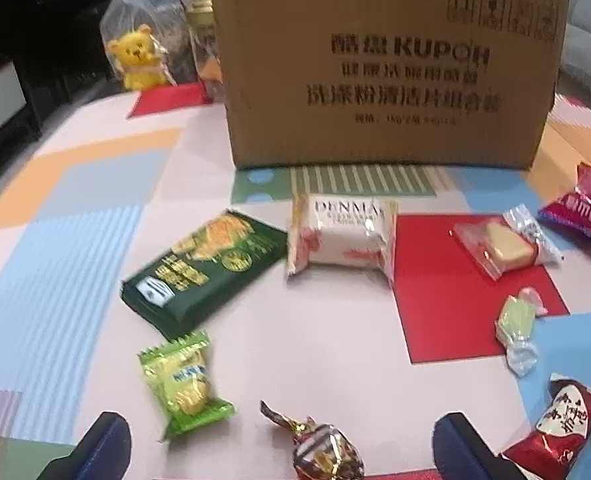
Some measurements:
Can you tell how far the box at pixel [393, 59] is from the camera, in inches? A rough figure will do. Looks like 9 in.
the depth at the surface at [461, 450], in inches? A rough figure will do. It's about 3 in away.
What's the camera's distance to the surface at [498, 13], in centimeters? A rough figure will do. The surface at [498, 13] sits about 21 cm away.
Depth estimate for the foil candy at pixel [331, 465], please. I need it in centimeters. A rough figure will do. Roughly 12 cm.
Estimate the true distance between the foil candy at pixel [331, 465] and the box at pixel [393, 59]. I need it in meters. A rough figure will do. Estimated: 0.22 m.
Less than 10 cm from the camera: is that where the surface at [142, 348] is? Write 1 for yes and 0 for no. 0
